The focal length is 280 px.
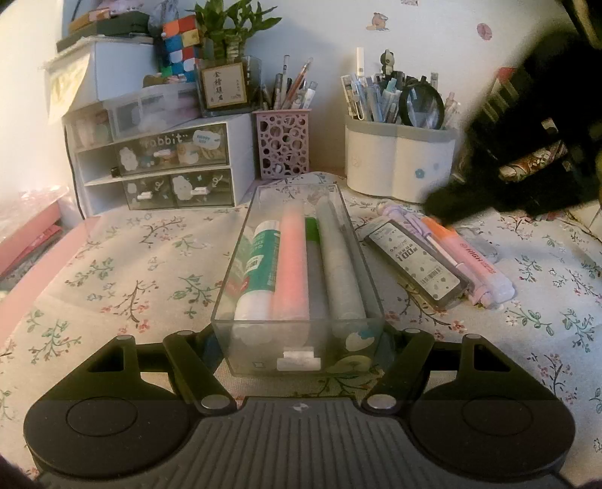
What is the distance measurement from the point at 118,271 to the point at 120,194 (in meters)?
0.161

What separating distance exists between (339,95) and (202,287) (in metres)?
0.327

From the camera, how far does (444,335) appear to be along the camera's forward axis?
0.145 m

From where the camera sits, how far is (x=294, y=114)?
0.323 meters

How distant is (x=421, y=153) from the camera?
0.852 feet

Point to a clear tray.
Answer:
(240, 240)

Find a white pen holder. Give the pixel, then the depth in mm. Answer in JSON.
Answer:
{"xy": [398, 161], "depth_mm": 276}

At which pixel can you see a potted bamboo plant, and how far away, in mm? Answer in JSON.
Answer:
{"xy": [229, 29], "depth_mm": 265}

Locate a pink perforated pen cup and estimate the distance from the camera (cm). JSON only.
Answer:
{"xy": [282, 149], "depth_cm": 35.5}

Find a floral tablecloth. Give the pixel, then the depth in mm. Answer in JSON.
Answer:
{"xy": [124, 271], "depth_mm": 200}

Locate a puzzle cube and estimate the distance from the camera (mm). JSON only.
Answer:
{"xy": [178, 49], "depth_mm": 270}

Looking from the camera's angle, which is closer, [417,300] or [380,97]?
[417,300]

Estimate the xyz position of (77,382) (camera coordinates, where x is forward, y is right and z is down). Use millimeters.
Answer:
(54, -62, 36)

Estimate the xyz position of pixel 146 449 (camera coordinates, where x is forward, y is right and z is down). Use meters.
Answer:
(0.041, -0.031, 0.040)

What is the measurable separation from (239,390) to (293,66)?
393mm

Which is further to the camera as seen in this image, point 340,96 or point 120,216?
point 340,96

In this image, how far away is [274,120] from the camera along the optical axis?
1.077 ft

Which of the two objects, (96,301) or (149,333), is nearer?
(149,333)

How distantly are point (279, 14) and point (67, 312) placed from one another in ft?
1.423

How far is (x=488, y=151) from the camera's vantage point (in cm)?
9.4

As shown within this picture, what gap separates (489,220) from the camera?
0.877 ft

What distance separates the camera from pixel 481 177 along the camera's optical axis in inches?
4.35

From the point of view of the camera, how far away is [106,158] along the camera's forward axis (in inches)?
10.90
